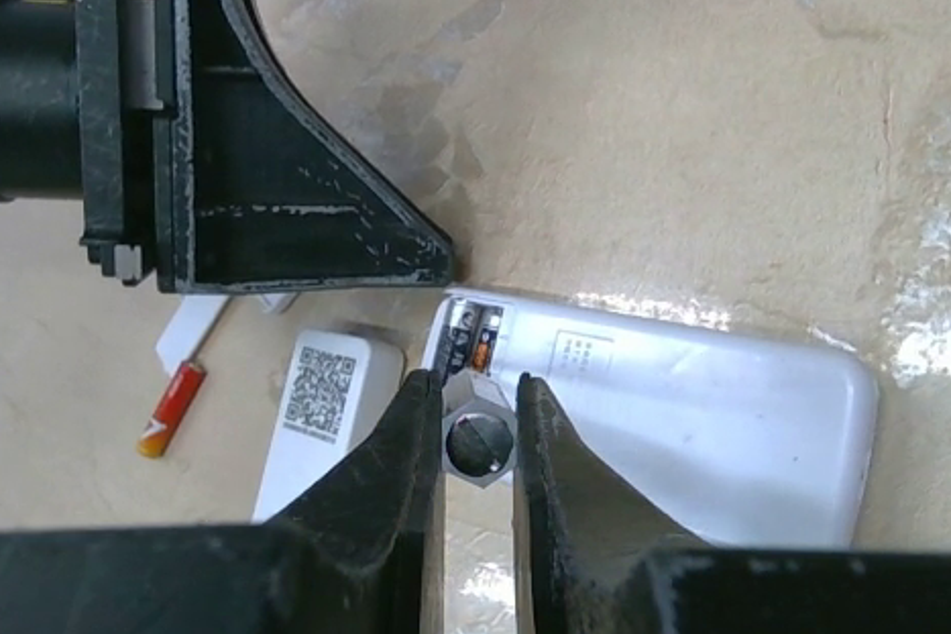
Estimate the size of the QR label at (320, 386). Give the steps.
Actual span ≈ 2.8 cm
Endpoints: (309, 434), (329, 353)
Span in the image = √((329 − 309)² + (434 − 353)²) = 83 px
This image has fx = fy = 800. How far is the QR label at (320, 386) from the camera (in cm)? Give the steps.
Distance = focal length × actual span ÷ span in the image = 800 × 2.8 ÷ 83 = 27.0 cm
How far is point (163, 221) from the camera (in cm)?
21.6
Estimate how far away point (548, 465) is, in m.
0.102
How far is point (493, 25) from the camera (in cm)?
28.8
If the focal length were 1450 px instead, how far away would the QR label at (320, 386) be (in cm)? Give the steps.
Distance = focal length × actual span ÷ span in the image = 1450 × 2.8 ÷ 83 = 48.9 cm
